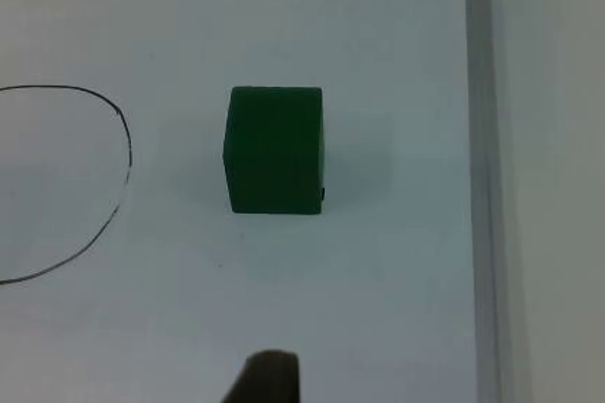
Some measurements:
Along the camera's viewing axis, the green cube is 43 cm out.
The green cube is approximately 5 cm in width.
